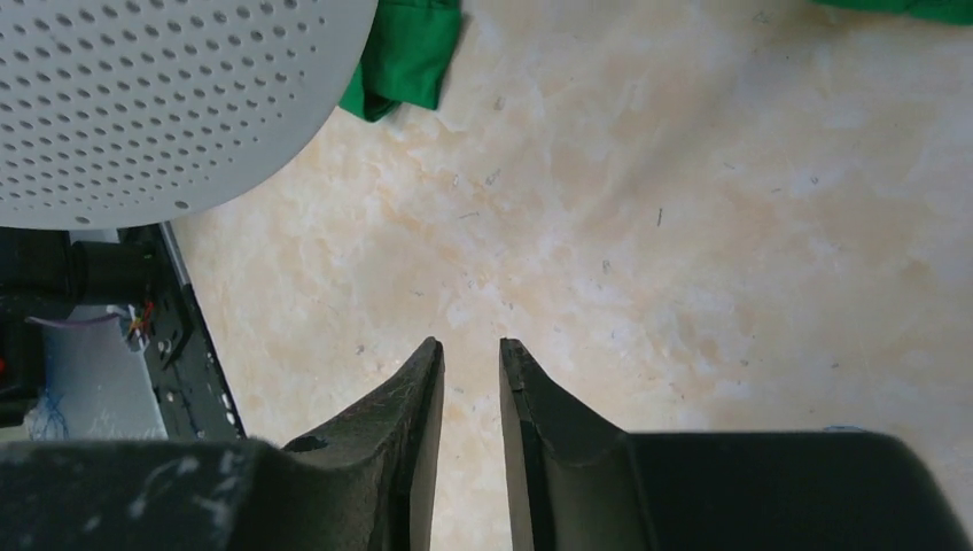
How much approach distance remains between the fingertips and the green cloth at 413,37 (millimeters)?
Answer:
202 mm ahead.
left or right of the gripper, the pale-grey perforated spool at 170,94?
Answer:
It's left for the pale-grey perforated spool at 170,94.
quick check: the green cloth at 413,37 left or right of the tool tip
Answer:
Going by the photo, left.
